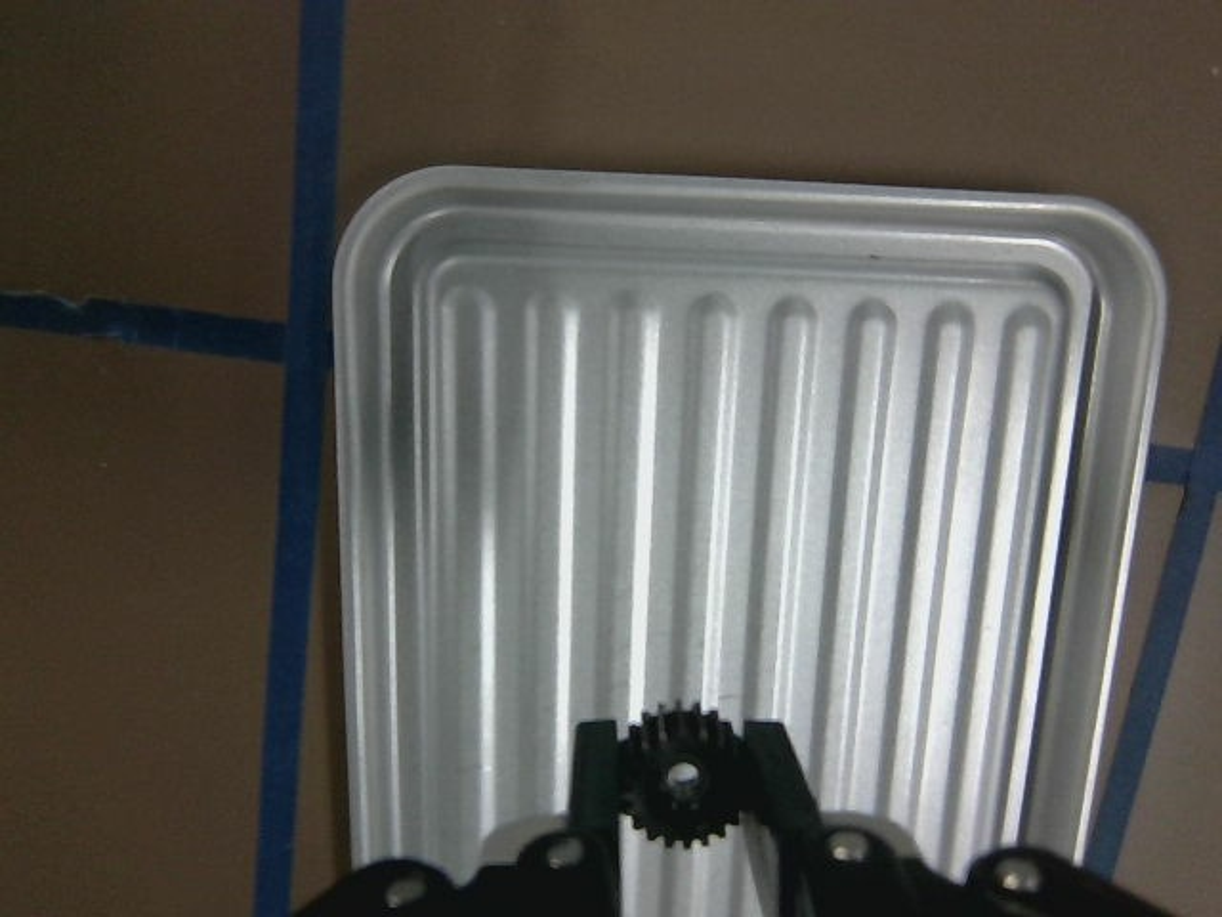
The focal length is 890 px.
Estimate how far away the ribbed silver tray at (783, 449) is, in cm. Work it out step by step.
Actual size ≈ 20.4 cm
Edge pixels: (342, 522), (1133, 522)
Size in pixels = 1133 - 342 = 791 px
Distance = focal length * actual size / size in pixels = 890 * 20.4 / 791 = 23.0 cm
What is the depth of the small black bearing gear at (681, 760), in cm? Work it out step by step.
Actual size ≈ 2.3 cm
Edge pixels: (681, 705), (681, 841)
Size in pixels = 841 - 705 = 136 px
Distance = focal length * actual size / size in pixels = 890 * 2.3 / 136 = 15.1 cm
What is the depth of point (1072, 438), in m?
0.233
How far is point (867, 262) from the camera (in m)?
0.221
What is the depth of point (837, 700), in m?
0.242
